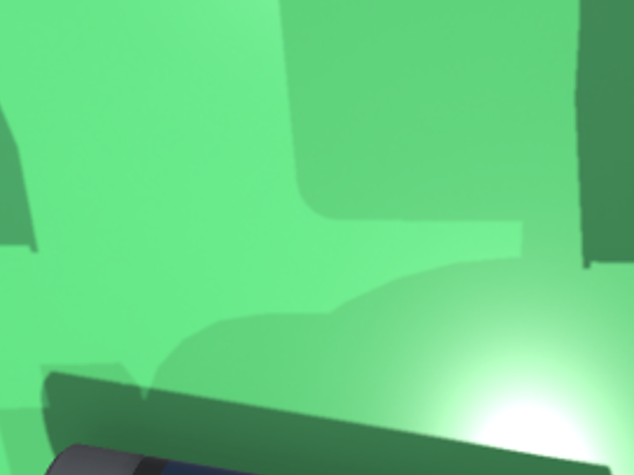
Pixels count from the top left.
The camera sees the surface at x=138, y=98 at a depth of 10 cm.
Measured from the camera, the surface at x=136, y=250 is 10 cm away.
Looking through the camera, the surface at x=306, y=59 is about 9 cm away.
